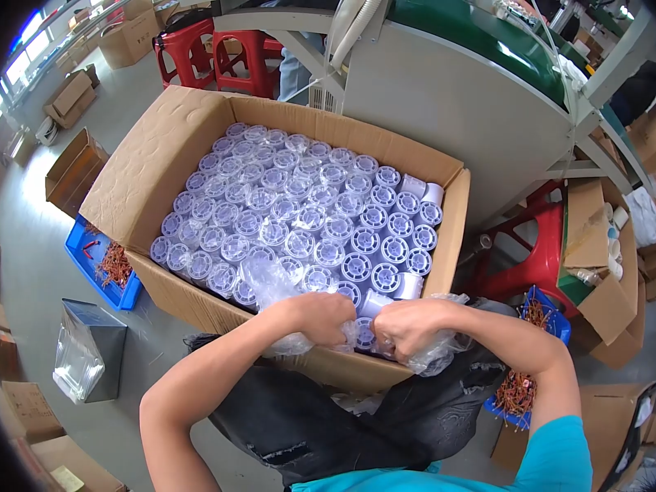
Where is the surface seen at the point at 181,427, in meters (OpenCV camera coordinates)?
(-0.173, 0.204, 0.195)

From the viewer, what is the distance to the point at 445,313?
28.5 centimetres

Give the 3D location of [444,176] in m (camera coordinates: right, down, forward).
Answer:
(0.259, -0.158, 0.509)

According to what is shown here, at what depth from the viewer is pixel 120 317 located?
0.703 meters

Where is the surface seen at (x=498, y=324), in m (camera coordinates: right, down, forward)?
(0.225, 0.104, 0.269)

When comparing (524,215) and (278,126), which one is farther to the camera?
(524,215)

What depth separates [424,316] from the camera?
0.961ft

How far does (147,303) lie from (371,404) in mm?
851

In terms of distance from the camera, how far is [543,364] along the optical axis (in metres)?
0.235

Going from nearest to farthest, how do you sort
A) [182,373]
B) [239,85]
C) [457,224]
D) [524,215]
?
[182,373] < [457,224] < [524,215] < [239,85]

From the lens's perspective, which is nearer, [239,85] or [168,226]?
[168,226]

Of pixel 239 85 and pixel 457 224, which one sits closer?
pixel 457 224

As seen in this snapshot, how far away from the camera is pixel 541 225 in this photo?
1.684 ft

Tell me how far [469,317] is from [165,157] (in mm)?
605

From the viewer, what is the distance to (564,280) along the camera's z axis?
14.53 inches

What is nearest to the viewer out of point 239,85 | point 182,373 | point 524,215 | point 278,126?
point 182,373

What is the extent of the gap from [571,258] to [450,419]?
1.303 feet

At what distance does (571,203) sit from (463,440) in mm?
594

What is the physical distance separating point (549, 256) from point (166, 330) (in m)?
1.206

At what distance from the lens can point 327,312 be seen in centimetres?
30.9

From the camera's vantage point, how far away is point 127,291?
0.678 m

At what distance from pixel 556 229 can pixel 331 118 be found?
628mm

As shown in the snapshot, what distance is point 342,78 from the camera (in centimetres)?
43.1
